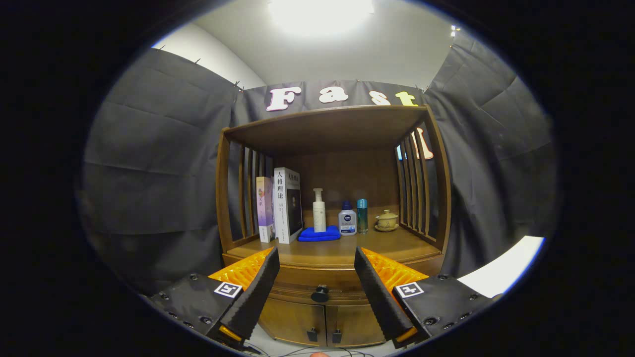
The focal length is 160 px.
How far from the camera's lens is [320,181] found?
665 millimetres

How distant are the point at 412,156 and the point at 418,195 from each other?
0.445ft

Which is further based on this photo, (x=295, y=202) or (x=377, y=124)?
(x=295, y=202)

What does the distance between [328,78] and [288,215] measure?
242.2cm

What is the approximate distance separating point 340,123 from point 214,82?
141.0 cm

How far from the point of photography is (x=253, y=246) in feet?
1.352

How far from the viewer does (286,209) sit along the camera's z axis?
1.538ft

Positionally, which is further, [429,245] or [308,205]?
[308,205]

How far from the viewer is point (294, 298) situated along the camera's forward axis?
30.2 centimetres

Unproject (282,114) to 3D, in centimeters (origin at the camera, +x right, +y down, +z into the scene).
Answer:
(-30.9, -65.3, 116.7)

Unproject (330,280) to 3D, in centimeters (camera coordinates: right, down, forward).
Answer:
(1.9, 23.2, 28.7)

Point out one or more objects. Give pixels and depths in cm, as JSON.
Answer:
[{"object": "brown wooden cabinet", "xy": [332, 258], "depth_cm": 33.9}, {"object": "small white bottle", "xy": [347, 218], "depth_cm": 51.9}, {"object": "blue cloth", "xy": [319, 235], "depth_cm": 48.2}, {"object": "dark round knob", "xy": [321, 294], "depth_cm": 25.6}, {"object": "white pump bottle", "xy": [319, 210], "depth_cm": 54.8}, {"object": "lidded cup", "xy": [386, 220], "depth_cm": 50.5}]

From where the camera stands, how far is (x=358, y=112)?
346mm

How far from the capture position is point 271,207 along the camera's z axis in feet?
1.636

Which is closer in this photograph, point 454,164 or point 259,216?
point 259,216

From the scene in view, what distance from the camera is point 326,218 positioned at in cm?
63.9

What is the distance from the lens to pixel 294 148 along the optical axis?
589 mm

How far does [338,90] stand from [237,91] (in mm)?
980
